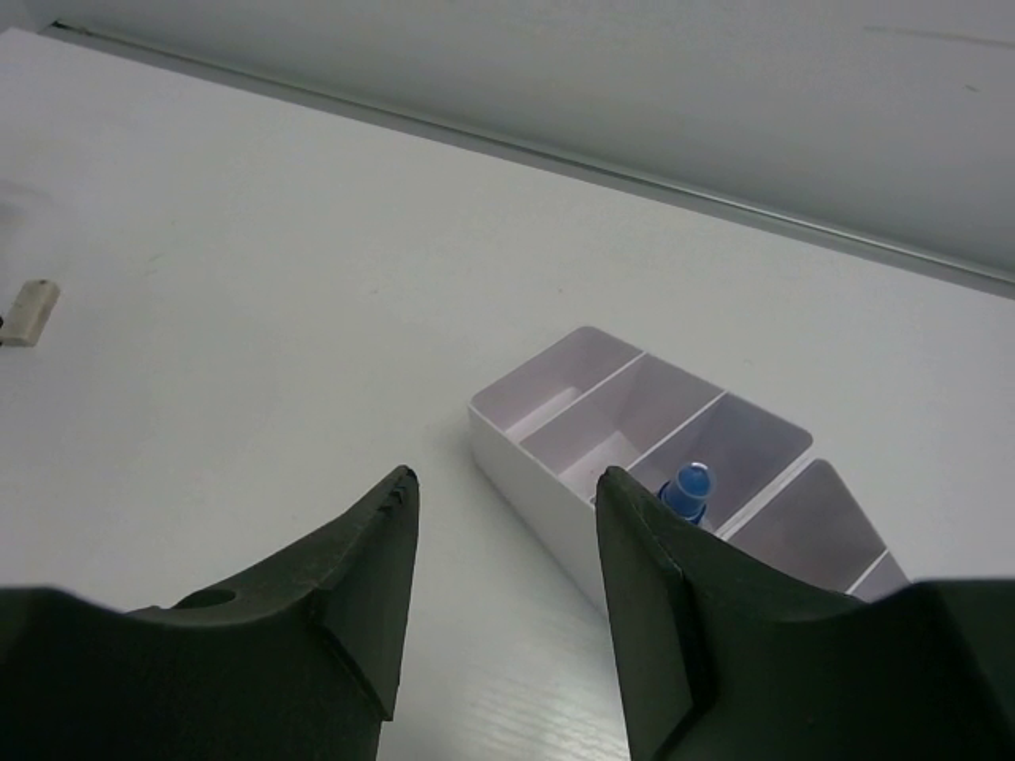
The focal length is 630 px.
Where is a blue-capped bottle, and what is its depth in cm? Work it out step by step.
Pixel: (685, 492)
Edges: (676, 475), (706, 505)
Apparent span = √((706 − 676)² + (505 − 475)²) = 42 px
Real span ≈ 1.8 cm
Depth = focal length × real span ÷ apparent span = 630 × 1.8 ÷ 42 = 27.0 cm
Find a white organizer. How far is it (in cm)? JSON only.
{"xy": [590, 405], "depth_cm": 34.6}
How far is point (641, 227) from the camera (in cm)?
52.1
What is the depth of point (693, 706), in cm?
7.0
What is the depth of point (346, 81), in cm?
64.7
